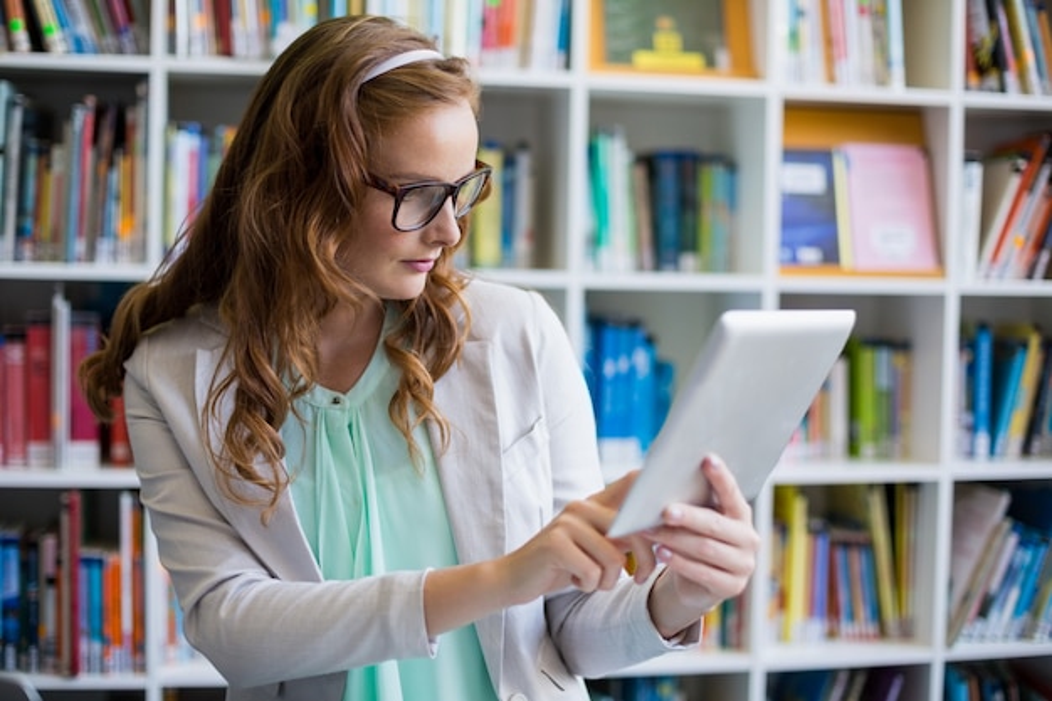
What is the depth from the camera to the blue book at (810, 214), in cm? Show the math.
Opposite edges: (808, 150), (810, 265)
Physical size parallel to the image plane ~ 26.7 cm
Size in pixels = sqrt((810 - 808)**2 + (265 - 150)**2) = 115 px
Focal length ~ 1170 px
Depth = focal length * physical size / size in pixels = 1170 * 26.7 / 115 = 271.6 cm
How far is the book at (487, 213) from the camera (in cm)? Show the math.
Opposite edges: (487, 144), (484, 267)
Physical size parallel to the image plane ~ 26.7 cm
Size in pixels = sqrt((487 - 484)**2 + (267 - 144)**2) = 123 px
Depth = focal length * physical size / size in pixels = 1170 * 26.7 / 123 = 254.0 cm
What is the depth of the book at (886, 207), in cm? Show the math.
Opposite edges: (884, 143), (884, 272)
Physical size parallel to the image plane ~ 29.9 cm
Size in pixels = 272 - 143 = 129 px
Depth = focal length * physical size / size in pixels = 1170 * 29.9 / 129 = 271.2 cm
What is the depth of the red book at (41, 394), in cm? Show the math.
Opposite edges: (37, 322), (38, 466)
Physical size parallel to the image plane ~ 29.5 cm
Size in pixels = sqrt((38 - 37)**2 + (466 - 322)**2) = 144 px
Depth = focal length * physical size / size in pixels = 1170 * 29.5 / 144 = 239.7 cm
